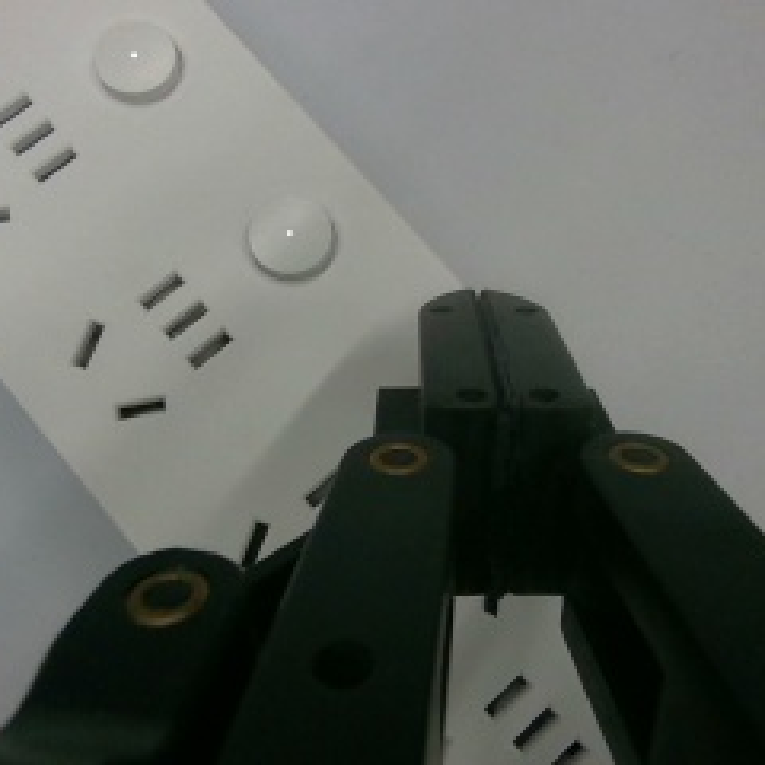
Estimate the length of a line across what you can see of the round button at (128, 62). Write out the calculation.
Physical span ≈ 1.5 cm
Endpoints: (94, 62), (180, 62)
Span in pixels = 180 - 94 = 86 px
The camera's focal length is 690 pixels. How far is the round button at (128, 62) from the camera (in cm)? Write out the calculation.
Depth = focal length * physical span / span in pixels = 690 * 1.5 / 86 = 12.0 cm
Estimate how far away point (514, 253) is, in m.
0.148
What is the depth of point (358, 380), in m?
0.111
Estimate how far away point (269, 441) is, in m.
0.108
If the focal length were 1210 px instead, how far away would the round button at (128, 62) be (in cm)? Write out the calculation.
Depth = focal length * physical span / span in pixels = 1210 * 1.5 / 86 = 21.1 cm
